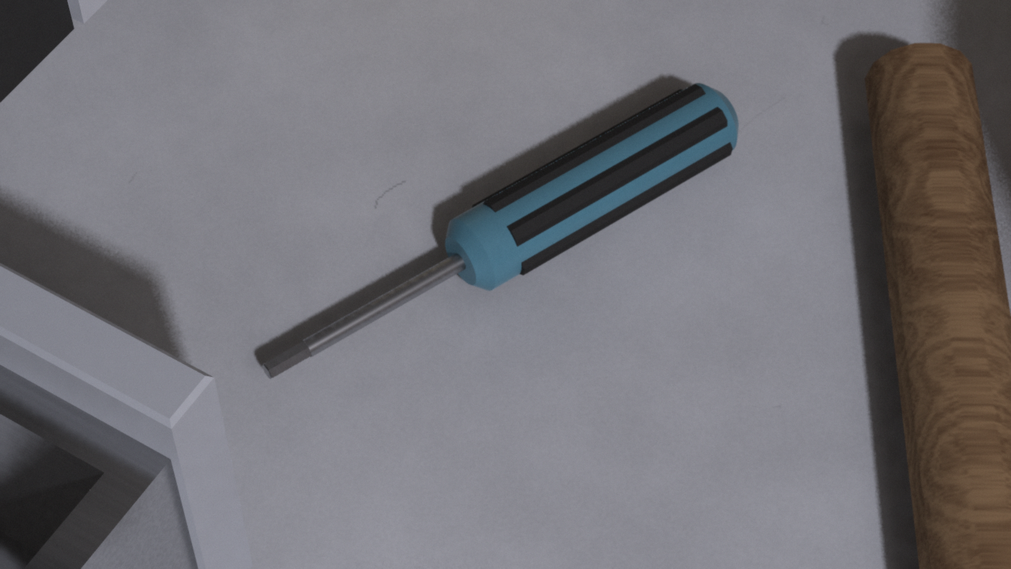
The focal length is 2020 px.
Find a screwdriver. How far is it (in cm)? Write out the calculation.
Position in the image: (560, 203)
Endpoints: (264, 370), (733, 108)
Size in the image = √((733 - 264)² + (370 - 108)²) = 537 px
Real size ≈ 12.2 cm
Depth = focal length · real size / size in the image = 2020 · 12.2 / 537 = 45.9 cm
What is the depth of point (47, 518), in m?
0.376
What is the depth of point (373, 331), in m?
0.441
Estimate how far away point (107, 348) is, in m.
0.342
